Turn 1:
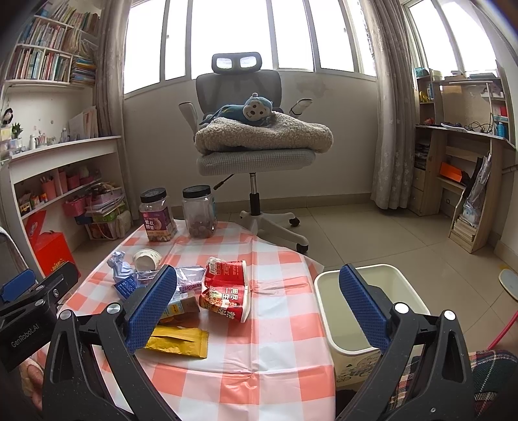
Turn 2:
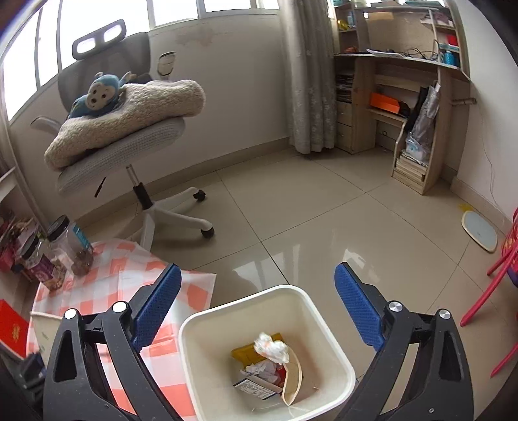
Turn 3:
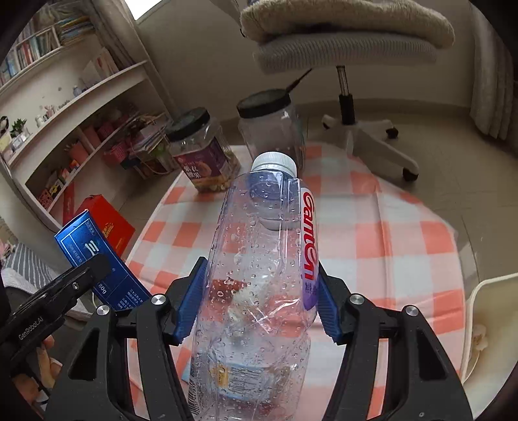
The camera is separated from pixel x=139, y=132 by 1.0 metres.
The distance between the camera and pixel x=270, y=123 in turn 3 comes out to 0.3 metres.
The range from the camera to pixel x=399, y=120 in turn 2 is 0.9 metres.
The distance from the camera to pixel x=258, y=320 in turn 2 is 0.3 metres.
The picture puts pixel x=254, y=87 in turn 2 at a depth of 1.2 metres.
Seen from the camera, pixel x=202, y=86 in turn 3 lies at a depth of 1.1 metres.
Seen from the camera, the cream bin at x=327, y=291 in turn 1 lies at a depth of 0.4 metres.
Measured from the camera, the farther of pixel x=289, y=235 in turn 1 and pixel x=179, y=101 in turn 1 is pixel x=179, y=101 in turn 1.
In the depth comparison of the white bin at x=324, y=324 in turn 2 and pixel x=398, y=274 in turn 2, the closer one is the white bin at x=324, y=324 in turn 2.
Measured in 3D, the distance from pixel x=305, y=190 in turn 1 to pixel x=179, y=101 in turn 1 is 1.2 metres.
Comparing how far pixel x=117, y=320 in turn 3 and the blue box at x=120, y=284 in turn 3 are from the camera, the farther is the blue box at x=120, y=284 in turn 3.
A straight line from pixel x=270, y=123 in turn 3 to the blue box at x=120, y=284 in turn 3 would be 0.3 metres long.
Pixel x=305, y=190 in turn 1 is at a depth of 1.5 metres.
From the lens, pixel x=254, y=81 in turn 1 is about 1.1 metres away.
